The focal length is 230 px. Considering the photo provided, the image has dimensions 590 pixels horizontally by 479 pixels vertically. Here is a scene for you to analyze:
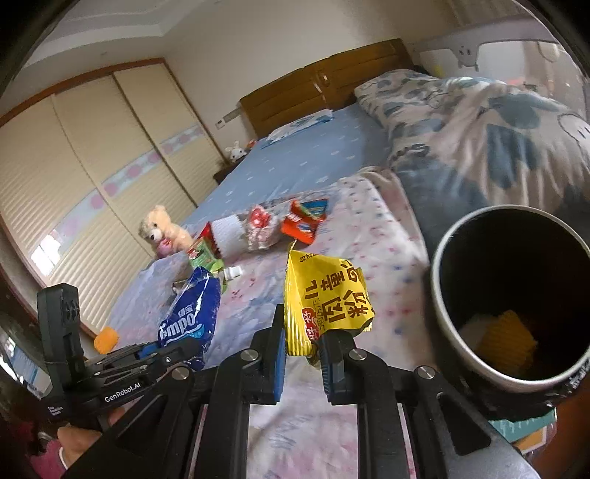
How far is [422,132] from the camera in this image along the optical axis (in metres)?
0.386

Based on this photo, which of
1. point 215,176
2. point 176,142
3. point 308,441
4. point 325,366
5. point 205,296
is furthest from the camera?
point 215,176

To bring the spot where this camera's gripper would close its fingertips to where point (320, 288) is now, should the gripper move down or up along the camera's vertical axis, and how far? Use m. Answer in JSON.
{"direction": "up", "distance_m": 0.019}

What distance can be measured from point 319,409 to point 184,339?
0.133m

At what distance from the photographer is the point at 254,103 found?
1969 millimetres

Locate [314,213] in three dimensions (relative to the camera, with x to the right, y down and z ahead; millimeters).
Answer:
(23, -63, 361)

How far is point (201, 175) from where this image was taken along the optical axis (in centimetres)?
217.0

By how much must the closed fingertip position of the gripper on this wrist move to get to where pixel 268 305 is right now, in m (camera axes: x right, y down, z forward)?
(-0.040, 0.029, 0.147)

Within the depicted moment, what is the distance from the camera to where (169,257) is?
619 mm

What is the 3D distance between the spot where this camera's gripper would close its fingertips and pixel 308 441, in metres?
0.112

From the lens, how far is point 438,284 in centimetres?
16.6

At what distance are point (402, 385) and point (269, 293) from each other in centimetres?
24.0

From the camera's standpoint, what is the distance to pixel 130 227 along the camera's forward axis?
53.91 inches

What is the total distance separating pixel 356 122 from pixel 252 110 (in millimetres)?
1394

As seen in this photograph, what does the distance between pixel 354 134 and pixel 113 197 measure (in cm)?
170.1

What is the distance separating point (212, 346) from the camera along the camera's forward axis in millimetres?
261

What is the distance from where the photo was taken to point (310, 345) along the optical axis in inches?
3.73

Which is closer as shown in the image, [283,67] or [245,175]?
[245,175]

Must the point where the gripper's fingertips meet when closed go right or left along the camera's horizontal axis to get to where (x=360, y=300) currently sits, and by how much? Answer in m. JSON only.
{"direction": "right", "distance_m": 0.026}

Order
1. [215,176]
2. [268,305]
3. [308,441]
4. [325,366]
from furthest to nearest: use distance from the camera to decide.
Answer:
[215,176] > [268,305] > [308,441] > [325,366]

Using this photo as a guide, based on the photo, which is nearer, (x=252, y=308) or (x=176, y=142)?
(x=252, y=308)

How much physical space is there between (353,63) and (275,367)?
7.779ft

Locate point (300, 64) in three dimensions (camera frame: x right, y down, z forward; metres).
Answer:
(0.006, -1.847, 1.659)

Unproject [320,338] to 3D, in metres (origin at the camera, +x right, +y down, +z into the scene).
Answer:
(0.009, 0.036, 0.091)

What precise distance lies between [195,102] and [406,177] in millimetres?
2775

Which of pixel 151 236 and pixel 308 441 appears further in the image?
pixel 151 236

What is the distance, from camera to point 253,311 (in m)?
0.279
